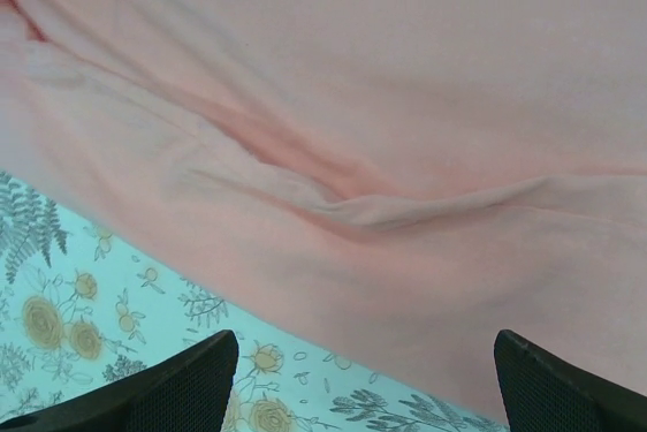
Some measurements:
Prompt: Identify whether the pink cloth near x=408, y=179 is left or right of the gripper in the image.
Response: right

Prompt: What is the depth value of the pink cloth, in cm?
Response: 21.1

